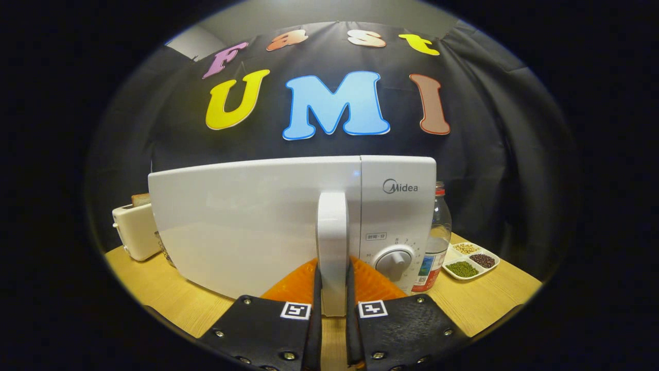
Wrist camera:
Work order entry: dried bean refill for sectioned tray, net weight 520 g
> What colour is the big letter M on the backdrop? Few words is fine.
Light blue
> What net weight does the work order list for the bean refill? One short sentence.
The work order lists a net weight of 520 g.
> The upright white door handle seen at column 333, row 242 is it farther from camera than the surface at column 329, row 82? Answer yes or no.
no
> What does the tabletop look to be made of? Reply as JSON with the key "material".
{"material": "wood"}
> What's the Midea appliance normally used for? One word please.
Heating
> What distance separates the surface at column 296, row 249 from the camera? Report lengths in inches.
5.8 inches
